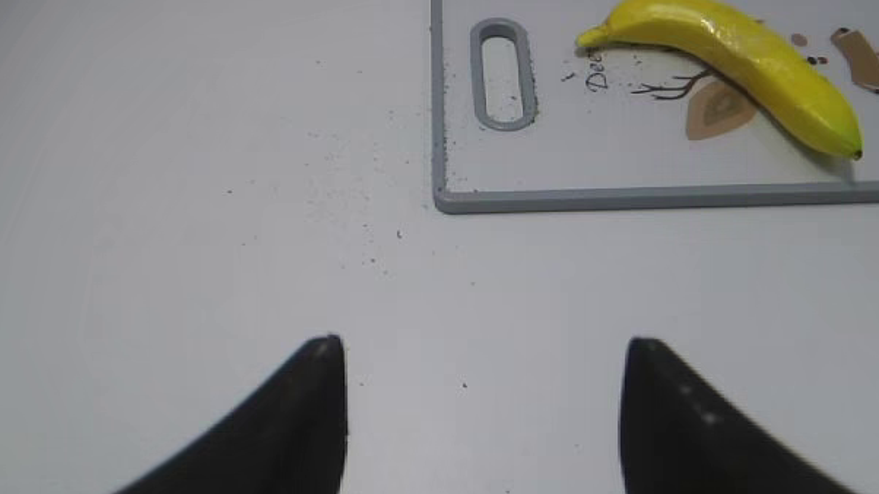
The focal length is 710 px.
Work out how much the end effector should move sideways and vertically to point at the banana. A rough figure will do. Spell it out.
right by six inches, then up by zero inches
Compute the lateral displacement of the board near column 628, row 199 from the center of the fingertips. A rough figure will do. Spell it out.
right by three inches
If we only count the gripper's forward direction, how far is the board from the fingertips? A rough figure will do. Spell it out.
eleven inches
After a 7.6 inches push forward along its pointing axis, is the end effector still shy of the banana? (yes/no)
yes
